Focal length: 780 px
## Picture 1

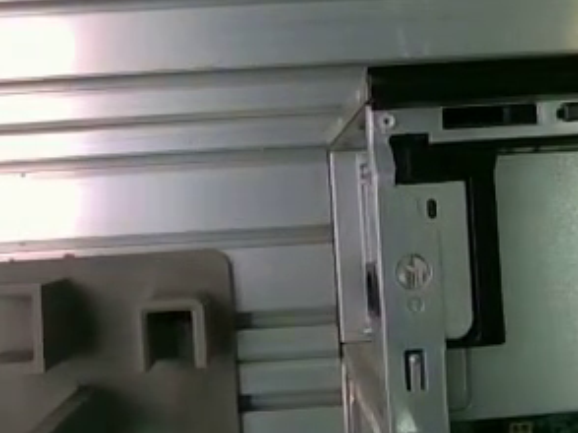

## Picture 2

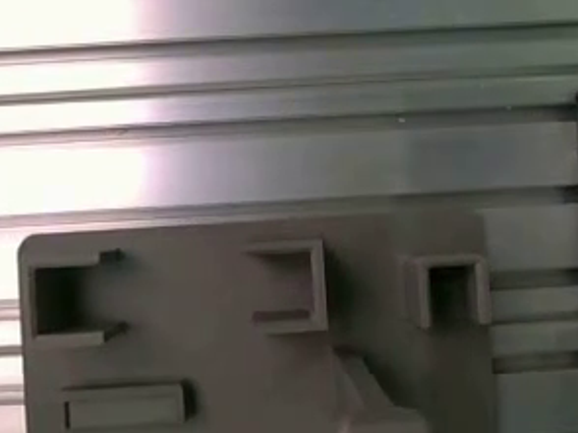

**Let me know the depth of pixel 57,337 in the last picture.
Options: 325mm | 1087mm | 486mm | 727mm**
325mm

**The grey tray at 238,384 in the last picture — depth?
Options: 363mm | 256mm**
363mm

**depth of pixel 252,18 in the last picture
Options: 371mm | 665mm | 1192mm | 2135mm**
371mm

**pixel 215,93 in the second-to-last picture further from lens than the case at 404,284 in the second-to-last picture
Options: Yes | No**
Yes

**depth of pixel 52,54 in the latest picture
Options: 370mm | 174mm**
370mm

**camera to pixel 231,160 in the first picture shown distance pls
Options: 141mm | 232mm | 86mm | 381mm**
381mm

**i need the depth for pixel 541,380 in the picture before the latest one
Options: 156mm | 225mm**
225mm

